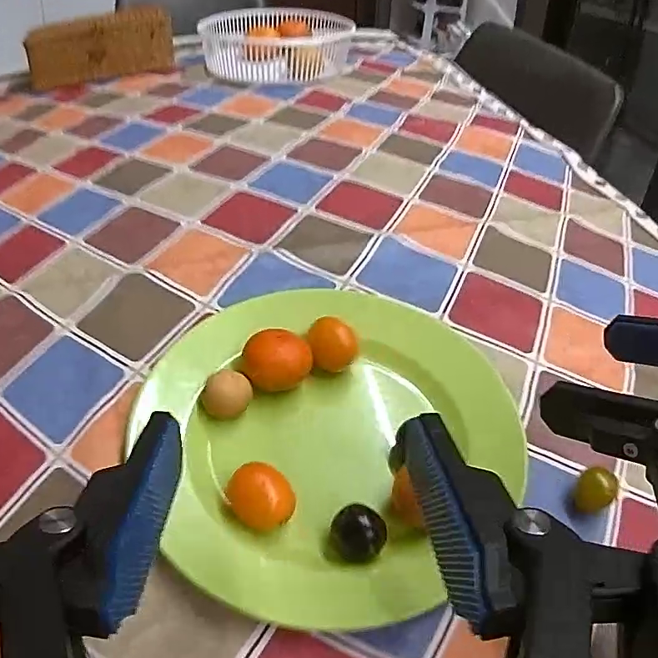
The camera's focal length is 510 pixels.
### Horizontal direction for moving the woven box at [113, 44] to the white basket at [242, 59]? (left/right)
right

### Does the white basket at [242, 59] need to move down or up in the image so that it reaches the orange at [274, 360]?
down

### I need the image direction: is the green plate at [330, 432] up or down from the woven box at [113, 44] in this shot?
down

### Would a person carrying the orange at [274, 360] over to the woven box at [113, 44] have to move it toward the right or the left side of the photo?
left

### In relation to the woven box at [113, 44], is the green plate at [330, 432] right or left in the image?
right

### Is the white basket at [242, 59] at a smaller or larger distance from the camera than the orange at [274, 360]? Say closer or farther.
farther

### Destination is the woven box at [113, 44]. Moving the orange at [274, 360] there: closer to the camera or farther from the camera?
farther

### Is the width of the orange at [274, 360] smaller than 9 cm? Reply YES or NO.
YES

